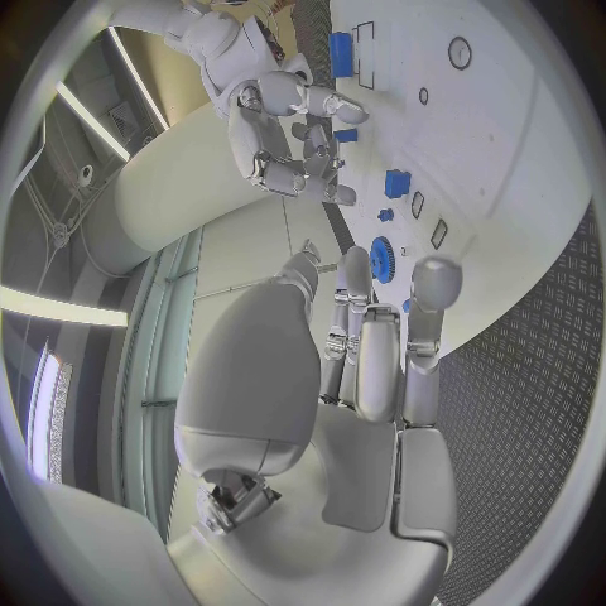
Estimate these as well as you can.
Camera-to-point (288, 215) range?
about 4.8 feet
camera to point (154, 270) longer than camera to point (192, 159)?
yes
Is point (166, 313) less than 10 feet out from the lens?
yes
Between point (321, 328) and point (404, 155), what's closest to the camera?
point (404, 155)
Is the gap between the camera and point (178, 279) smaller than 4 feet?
no
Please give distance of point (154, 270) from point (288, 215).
about 5.8 feet
